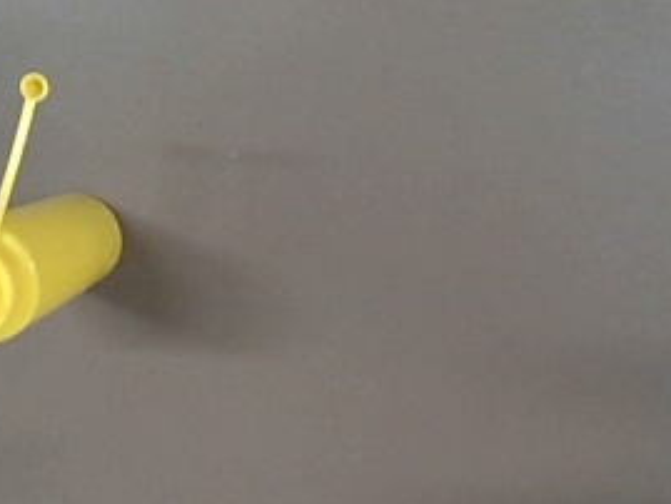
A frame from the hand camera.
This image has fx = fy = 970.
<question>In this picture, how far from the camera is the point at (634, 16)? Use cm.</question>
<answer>approx. 48.2 cm</answer>
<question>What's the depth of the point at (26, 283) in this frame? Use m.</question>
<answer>approx. 0.369 m</answer>
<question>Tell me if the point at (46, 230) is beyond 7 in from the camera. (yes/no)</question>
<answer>yes</answer>
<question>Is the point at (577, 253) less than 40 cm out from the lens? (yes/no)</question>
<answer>no</answer>
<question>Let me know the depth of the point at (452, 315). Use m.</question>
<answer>approx. 0.504 m</answer>
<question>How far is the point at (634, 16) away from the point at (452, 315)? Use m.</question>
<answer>approx. 0.168 m</answer>
